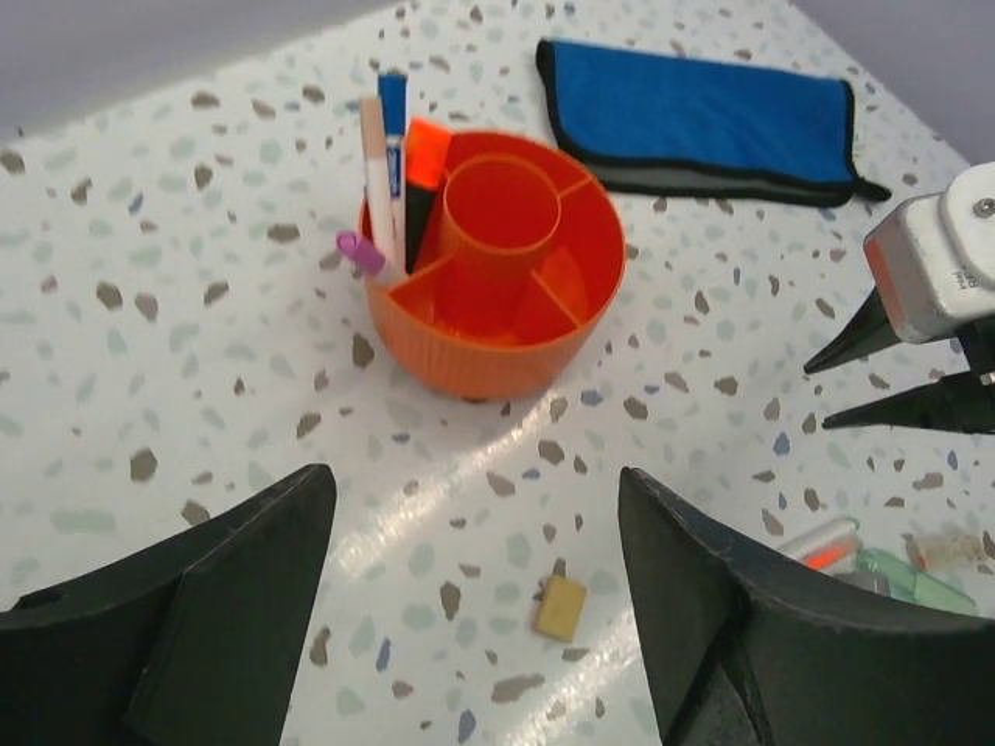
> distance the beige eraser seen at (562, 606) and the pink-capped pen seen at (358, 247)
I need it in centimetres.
22.7
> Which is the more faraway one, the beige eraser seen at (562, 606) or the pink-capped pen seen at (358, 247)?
beige eraser
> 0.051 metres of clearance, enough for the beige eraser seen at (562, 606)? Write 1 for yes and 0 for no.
1
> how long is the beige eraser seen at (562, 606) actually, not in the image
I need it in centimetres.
3.2
